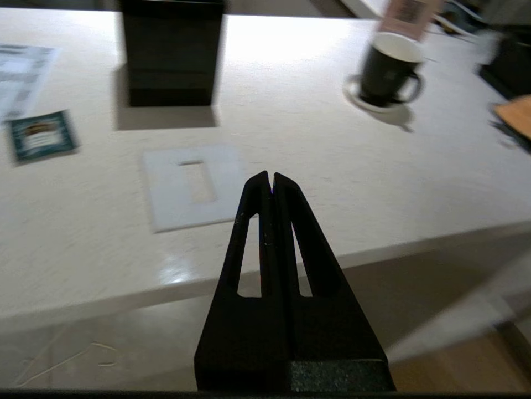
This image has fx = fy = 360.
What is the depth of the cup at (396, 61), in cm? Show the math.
Real span ≈ 11.8 cm
Edges: (386, 106), (402, 36)
Span in pixels = √((402 − 386)² + (106 − 36)²) = 72 px
Distance from the camera = focal length × real span ÷ span in pixels = 360 × 11.8 ÷ 72 = 59.0 cm
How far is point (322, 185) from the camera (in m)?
0.489
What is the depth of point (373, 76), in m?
0.595
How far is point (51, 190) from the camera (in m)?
0.414
